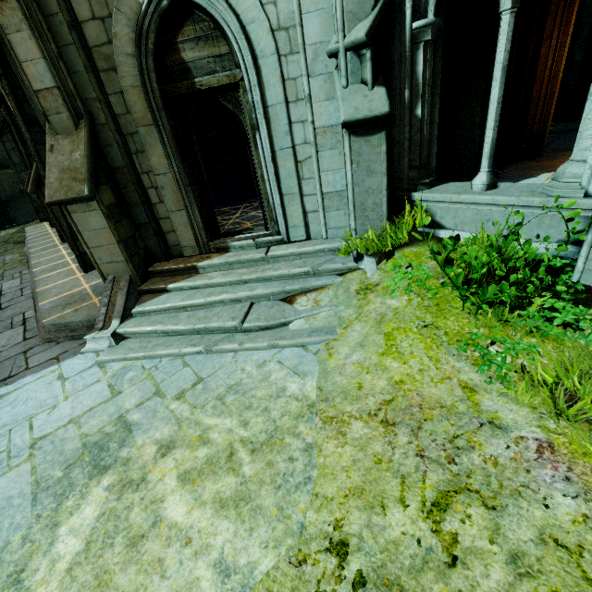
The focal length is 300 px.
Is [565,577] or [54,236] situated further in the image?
[54,236]

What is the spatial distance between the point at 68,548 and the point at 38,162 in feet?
24.5

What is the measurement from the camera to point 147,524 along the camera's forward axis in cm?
253

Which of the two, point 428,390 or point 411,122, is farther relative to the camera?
point 411,122

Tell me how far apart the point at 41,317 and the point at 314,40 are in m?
7.32

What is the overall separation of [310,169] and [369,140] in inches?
48.1

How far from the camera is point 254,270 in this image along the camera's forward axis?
5.45 meters

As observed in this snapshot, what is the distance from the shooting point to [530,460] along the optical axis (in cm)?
201

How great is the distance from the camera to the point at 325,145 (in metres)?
4.93

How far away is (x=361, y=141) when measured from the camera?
429 centimetres

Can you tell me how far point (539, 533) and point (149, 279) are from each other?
6254 millimetres

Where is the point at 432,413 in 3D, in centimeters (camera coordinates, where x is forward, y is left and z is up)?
(258, -119, -102)

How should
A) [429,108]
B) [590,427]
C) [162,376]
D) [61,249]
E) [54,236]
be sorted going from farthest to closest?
1. [54,236]
2. [61,249]
3. [429,108]
4. [162,376]
5. [590,427]

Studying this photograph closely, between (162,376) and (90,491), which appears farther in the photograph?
(162,376)

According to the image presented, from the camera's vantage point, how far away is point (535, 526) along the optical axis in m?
1.67

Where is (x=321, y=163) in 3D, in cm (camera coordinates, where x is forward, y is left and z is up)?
(507, -44, 227)

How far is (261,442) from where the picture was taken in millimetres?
3018

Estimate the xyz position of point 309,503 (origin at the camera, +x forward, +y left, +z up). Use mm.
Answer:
(2453, -111, -1721)

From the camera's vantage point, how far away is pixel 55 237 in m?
12.5

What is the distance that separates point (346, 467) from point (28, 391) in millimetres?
4714

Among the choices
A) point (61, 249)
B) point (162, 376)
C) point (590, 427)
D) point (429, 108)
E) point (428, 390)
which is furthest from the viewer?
point (61, 249)

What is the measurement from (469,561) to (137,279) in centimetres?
585

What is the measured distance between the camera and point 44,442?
11.4ft
